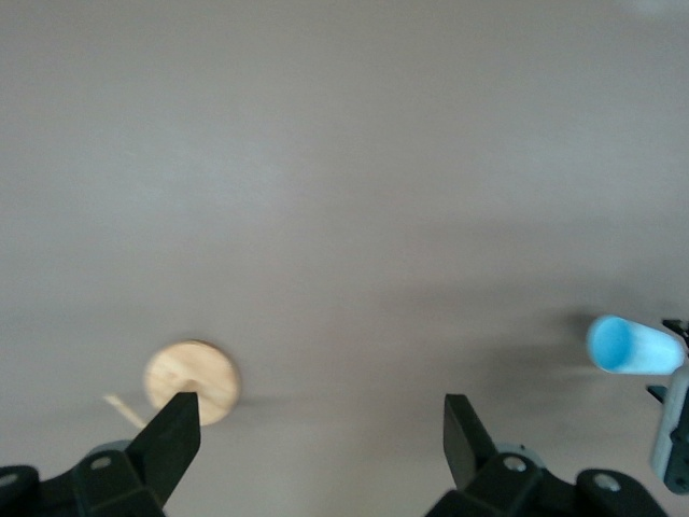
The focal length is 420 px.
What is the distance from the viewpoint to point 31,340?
0.615m

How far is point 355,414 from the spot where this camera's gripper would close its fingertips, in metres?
0.493

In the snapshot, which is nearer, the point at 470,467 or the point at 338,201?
the point at 470,467

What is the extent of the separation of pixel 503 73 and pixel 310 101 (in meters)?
0.259

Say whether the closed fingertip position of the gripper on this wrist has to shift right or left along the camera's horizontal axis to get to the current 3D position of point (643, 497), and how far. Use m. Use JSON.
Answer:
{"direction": "right", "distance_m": 0.076}

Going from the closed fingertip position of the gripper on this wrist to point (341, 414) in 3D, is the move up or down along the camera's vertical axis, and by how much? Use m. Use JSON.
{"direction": "down", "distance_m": 0.166}

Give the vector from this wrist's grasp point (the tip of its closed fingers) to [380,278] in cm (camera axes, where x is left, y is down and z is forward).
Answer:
(-5.7, -4.0, 43.1)

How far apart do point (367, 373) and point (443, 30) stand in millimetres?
483

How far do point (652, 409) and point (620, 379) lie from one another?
72mm

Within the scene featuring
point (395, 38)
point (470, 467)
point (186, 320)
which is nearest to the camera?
point (470, 467)

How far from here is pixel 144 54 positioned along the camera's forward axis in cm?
55.0

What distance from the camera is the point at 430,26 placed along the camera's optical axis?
1.780ft

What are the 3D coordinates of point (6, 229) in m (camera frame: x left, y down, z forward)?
(0.485, -0.047, 0.588)

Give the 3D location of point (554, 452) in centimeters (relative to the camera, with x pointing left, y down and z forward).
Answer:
(-31.8, 29.2, 63.6)

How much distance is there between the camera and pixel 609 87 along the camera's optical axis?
0.553 meters

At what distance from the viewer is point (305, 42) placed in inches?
21.52

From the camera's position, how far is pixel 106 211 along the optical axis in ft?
1.913

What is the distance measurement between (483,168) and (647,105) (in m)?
0.232

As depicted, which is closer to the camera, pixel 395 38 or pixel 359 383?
pixel 395 38

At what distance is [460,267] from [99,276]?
51.8 cm

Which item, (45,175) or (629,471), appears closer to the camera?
(45,175)

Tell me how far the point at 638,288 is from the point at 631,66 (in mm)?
304

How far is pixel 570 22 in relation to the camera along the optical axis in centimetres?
54.1

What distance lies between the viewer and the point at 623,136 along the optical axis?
56.3 cm

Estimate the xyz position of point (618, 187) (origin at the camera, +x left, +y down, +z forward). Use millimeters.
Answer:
(-375, -104, 574)

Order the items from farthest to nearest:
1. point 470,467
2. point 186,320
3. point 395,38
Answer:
1. point 186,320
2. point 395,38
3. point 470,467

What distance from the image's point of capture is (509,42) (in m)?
0.545
